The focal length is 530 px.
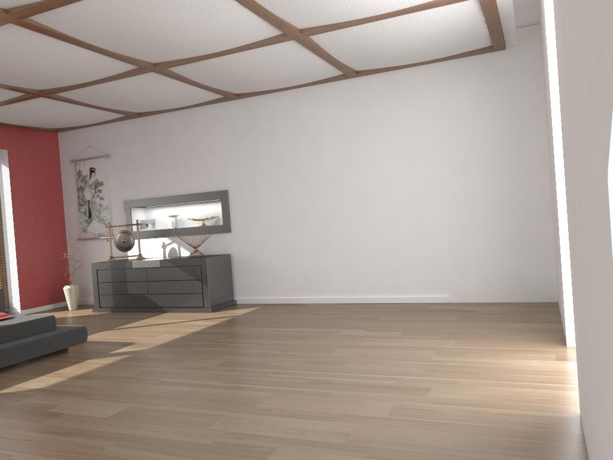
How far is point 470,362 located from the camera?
3.23 meters

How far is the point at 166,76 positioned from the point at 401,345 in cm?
320

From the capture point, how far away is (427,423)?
7.67 feet

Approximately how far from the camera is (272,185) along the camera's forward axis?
6118 millimetres

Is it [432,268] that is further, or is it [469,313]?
[432,268]

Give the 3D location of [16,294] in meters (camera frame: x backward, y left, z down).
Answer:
(-6.76, 3.69, 0.83)

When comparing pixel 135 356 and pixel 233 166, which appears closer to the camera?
pixel 135 356

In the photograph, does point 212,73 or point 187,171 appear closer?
point 212,73

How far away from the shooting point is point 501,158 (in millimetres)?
5115

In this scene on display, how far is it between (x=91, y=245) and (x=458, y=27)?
18.0ft

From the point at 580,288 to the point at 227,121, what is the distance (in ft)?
16.9

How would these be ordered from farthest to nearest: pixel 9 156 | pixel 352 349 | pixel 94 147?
pixel 94 147, pixel 9 156, pixel 352 349

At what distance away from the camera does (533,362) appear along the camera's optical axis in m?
3.13

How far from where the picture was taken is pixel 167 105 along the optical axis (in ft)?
19.5

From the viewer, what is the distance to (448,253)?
536 cm

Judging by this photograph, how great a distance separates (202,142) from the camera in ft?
21.2

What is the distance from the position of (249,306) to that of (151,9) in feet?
11.6

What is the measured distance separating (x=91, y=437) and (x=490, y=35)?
13.5ft

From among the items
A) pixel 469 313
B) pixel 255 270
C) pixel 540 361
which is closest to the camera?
pixel 540 361

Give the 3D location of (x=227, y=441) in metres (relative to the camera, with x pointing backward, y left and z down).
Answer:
(-2.30, 0.34, 0.92)

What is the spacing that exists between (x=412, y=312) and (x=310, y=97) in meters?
2.59

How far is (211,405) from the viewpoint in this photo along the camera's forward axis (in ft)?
9.11

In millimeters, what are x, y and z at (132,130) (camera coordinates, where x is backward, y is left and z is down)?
(-6901, 2261, -1288)
